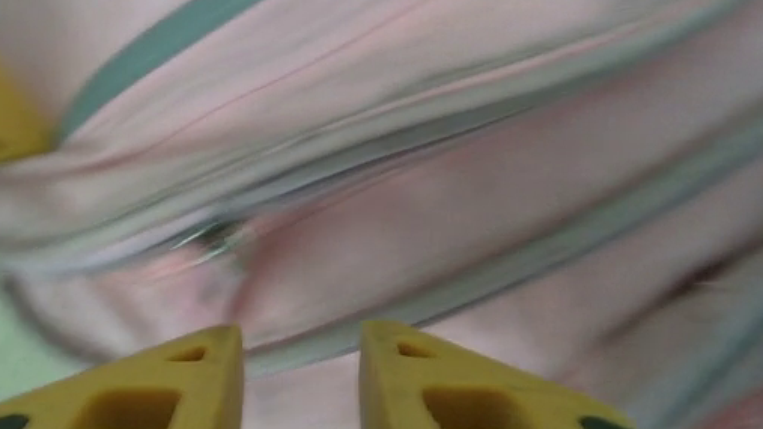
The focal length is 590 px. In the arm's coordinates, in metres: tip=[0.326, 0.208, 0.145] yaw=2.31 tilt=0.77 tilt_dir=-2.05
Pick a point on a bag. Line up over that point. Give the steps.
Bag: at (417, 56)
Spot straight below the gripper: (363, 331)
Offset right in the image ≈ 0.017 m
Offset up in the image ≈ 0.055 m
Image right, in the arm's axes = (cos(yaw), sin(yaw)) = (cos(2.31), sin(2.31)) = (-0.674, 0.739)
Image up, in the arm's axes = (-sin(yaw), cos(yaw)) = (-0.739, -0.674)
Move = offset right * image right + offset up * image up = 0.017 * (-0.674, 0.739) + 0.055 * (-0.739, -0.674) = (-0.052, -0.025) m
Goal = tip + move = (0.326, 0.208) + (-0.052, -0.025) = (0.274, 0.183) m
Length of the move = sqrt((-0.052)^2 + (-0.025)^2) = 0.058 m
Lined up before the move (within 0.02 m)? 0.058 >= 0.02, so no
